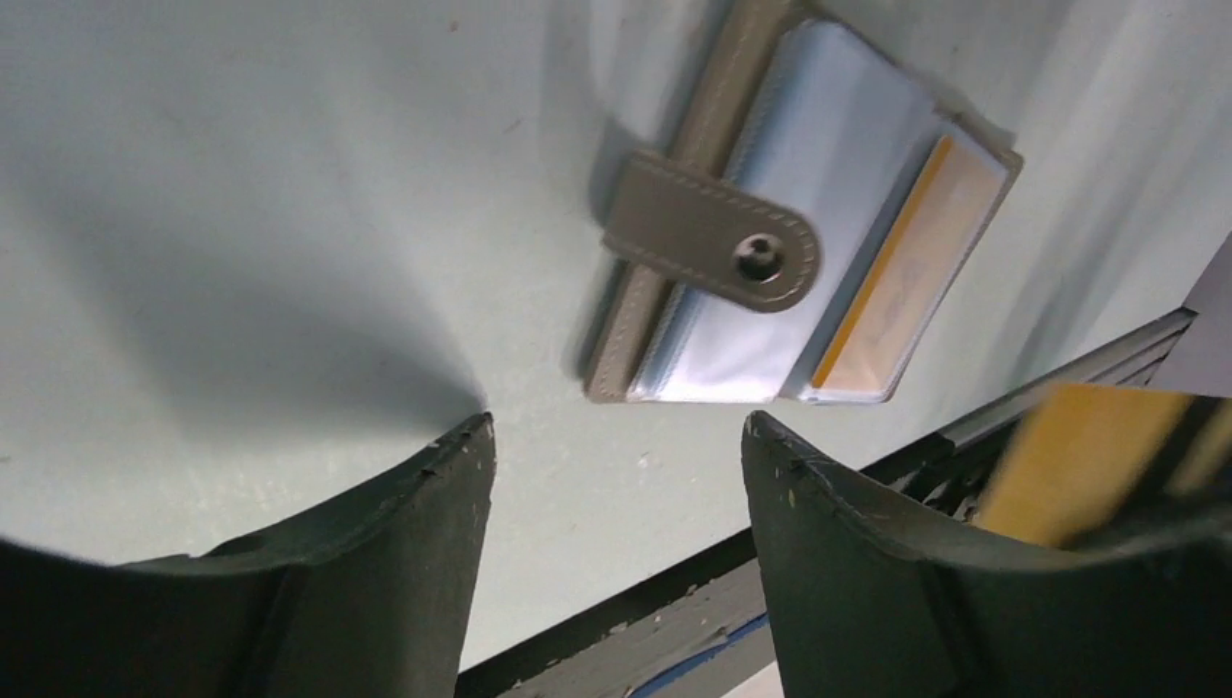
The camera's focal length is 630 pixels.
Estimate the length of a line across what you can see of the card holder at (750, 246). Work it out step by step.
Actual span: about 10.0 cm
Edge pixels: (662, 400), (892, 64)
Span in the image = sqrt((892 - 662)^2 + (400 - 64)^2) = 407 px
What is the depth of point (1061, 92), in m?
0.227
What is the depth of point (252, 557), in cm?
6.7
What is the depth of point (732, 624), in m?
0.304
